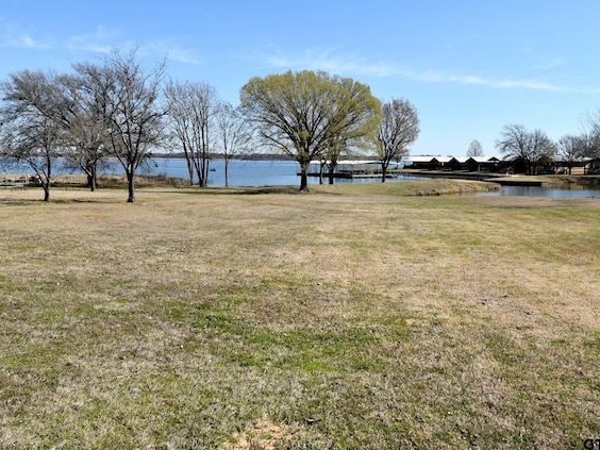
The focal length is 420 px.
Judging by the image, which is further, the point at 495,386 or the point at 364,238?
the point at 364,238

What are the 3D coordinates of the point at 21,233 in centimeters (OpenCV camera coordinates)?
(-841, 26, 1266)

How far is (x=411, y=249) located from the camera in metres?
12.0

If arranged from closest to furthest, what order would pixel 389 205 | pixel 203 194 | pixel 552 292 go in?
1. pixel 552 292
2. pixel 389 205
3. pixel 203 194

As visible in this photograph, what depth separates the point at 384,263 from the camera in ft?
33.6

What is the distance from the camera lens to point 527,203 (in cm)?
2902

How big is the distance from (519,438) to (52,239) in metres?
12.2

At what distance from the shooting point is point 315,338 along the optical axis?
5.66 meters

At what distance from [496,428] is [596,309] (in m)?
4.60

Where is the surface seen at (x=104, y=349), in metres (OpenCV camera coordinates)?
(-2.39, 1.53, 5.13)

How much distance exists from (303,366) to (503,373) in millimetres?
2278

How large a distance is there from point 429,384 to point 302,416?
149 centimetres

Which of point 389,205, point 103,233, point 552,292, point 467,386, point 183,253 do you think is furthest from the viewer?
point 389,205

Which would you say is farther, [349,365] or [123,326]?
[123,326]

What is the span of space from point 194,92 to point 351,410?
53434mm

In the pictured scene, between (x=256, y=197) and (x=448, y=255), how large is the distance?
2373 cm

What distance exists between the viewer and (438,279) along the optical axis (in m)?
8.81

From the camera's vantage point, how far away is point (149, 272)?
8.68 metres

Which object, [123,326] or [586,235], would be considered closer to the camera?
[123,326]

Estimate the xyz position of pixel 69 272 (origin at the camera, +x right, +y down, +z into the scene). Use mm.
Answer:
(-4640, 964, 8431)

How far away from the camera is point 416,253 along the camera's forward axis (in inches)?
449

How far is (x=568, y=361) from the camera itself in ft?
16.6

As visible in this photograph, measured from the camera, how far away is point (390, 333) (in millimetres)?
5872
